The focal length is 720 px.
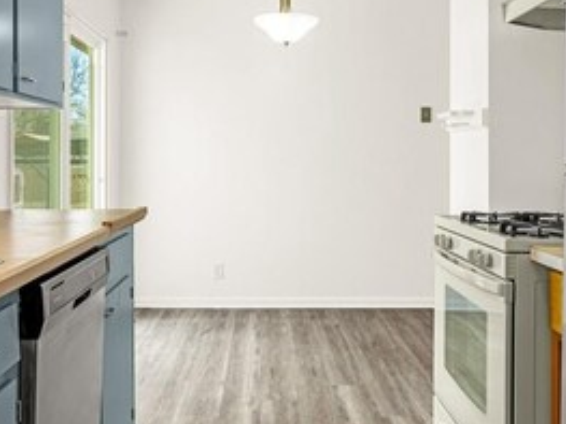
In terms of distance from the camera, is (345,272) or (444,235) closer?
(444,235)

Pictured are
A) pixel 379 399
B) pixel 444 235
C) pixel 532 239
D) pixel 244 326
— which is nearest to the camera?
pixel 532 239

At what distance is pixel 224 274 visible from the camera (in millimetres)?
5688

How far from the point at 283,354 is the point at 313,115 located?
2.01m

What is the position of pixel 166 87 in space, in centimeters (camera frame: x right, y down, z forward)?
(-91, -98, 551)

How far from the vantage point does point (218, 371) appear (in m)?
4.07

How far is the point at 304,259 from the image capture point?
5715mm

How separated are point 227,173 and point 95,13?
1.61m

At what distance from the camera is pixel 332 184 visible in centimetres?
566

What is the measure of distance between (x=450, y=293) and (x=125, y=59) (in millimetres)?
3649

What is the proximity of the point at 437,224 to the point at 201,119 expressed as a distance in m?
3.15

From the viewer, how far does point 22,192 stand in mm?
3706

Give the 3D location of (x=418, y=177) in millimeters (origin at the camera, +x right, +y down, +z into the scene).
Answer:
(1065, -283, 5683)

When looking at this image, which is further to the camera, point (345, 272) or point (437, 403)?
point (345, 272)

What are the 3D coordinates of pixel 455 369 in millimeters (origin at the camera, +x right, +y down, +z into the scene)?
(614, 554, 2648)

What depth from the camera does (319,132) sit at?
18.5 feet

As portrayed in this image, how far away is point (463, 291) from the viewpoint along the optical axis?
2.48 m

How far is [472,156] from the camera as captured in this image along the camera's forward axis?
10.1 feet

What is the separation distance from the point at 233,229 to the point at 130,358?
3.01 metres

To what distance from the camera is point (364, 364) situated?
13.9 ft

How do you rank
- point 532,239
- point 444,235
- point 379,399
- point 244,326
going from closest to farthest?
point 532,239 → point 444,235 → point 379,399 → point 244,326

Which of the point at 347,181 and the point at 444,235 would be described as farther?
the point at 347,181

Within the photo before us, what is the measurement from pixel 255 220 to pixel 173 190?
2.24 ft
